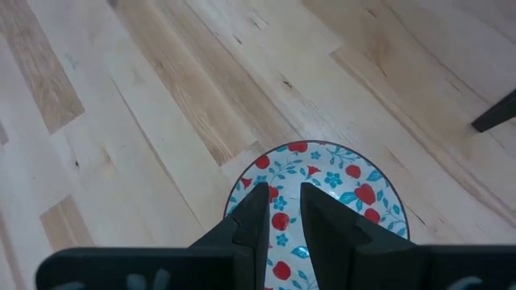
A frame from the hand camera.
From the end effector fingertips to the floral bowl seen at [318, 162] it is 96mm.
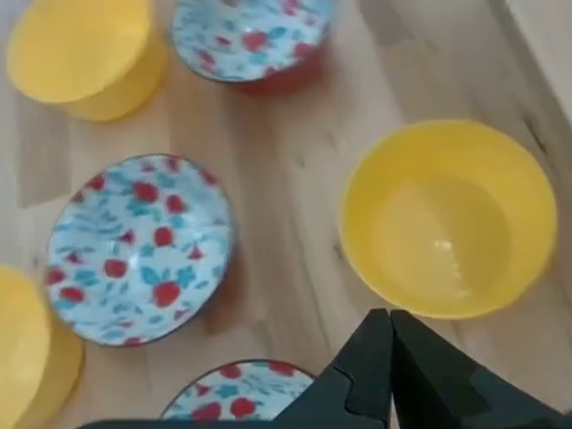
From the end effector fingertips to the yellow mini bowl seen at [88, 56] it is 390mm.
